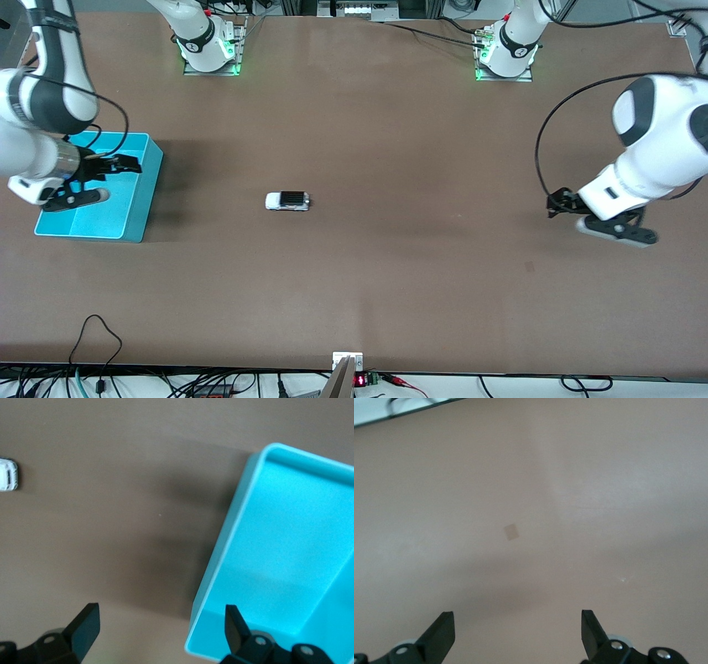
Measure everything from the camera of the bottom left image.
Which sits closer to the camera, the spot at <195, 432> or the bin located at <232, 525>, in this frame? the bin located at <232, 525>
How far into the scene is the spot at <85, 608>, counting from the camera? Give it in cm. 14 centimetres
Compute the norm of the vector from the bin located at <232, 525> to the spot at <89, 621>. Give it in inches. 8 inches
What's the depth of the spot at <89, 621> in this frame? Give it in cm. 13 centimetres
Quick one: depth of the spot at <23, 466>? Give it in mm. 359 millimetres
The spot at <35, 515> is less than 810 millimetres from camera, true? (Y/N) Y
